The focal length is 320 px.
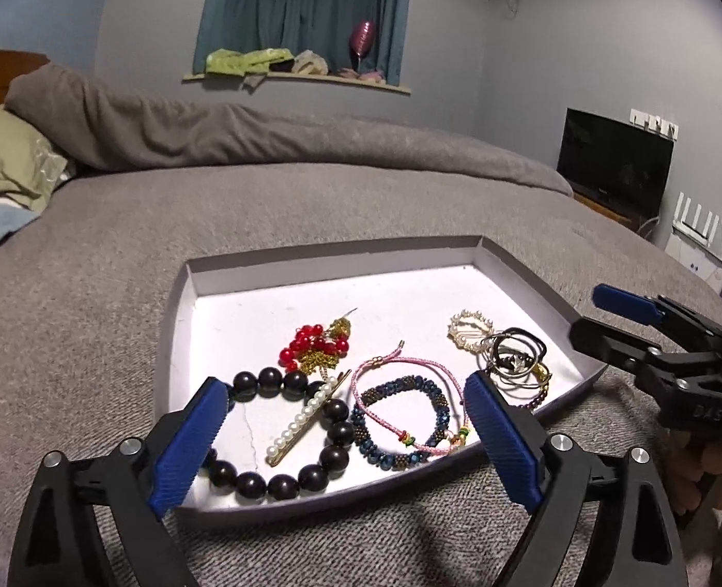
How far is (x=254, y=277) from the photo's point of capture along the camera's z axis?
0.829ft

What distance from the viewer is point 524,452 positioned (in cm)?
6.9

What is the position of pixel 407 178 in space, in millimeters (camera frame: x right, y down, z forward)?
(111, -270, 711)

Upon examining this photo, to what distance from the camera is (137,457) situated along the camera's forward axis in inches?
2.30

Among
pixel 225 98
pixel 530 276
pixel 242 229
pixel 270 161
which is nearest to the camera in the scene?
pixel 530 276

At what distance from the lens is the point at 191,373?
0.18 metres

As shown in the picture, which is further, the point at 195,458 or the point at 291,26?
the point at 291,26

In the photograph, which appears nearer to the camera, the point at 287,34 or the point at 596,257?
the point at 596,257

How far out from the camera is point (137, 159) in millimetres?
576

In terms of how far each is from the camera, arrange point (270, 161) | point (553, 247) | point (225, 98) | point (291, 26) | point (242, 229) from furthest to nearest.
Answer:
point (291, 26) → point (225, 98) → point (270, 161) → point (553, 247) → point (242, 229)

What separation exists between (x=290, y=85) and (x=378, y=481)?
2295 mm

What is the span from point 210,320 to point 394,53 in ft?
8.19

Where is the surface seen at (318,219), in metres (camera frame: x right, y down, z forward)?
(-0.058, -0.102, 0.430)

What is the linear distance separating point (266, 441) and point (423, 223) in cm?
39.2

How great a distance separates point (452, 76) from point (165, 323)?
9.139ft

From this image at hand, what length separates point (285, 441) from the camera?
0.14 metres

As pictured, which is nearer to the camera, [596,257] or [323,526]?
[323,526]

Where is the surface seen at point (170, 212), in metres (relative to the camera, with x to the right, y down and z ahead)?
(-0.284, -0.121, 0.406)

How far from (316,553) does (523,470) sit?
3.78 inches

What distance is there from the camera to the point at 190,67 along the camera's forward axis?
1.44 meters

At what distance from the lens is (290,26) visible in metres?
1.93

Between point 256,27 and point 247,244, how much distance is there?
2.75 m

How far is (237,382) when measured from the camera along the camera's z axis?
166 mm
